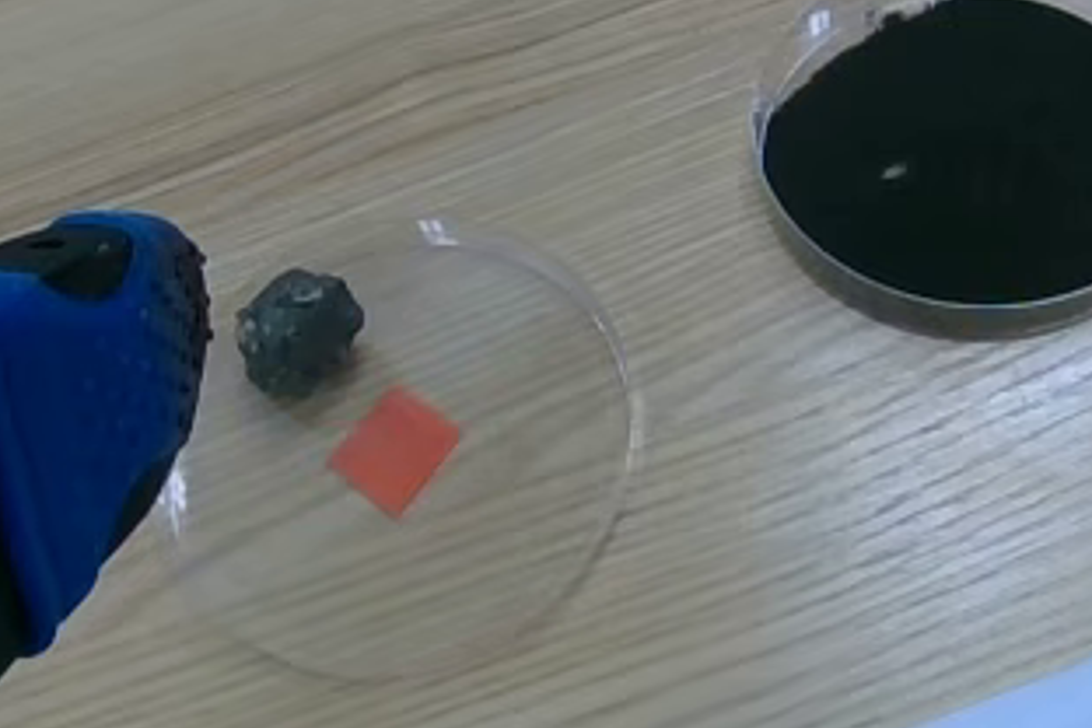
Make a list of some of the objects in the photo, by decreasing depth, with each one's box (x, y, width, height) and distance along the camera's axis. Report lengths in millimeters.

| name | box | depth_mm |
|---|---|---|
| orange tape | [329, 388, 133, 130] | 262 |
| clear petri dish | [164, 220, 476, 462] | 260 |
| dark gray rock | [234, 270, 130, 129] | 255 |

